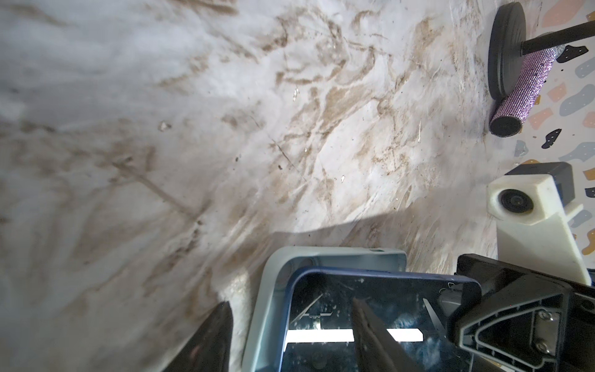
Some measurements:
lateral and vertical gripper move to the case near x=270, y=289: Left 1.1 cm, up 0.1 cm.
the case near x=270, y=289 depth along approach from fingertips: 1.3 cm.
